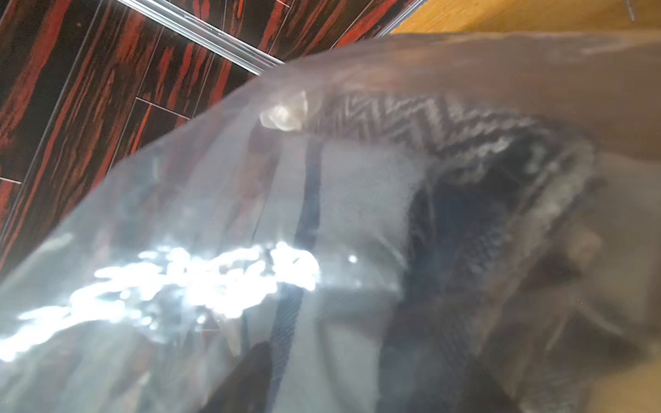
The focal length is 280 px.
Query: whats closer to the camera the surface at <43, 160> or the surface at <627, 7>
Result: The surface at <627, 7>
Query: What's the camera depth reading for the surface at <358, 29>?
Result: Approx. 21.3 inches
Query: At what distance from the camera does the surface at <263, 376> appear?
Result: Approx. 3.7 inches
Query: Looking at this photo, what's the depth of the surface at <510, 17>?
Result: Approx. 9.4 inches
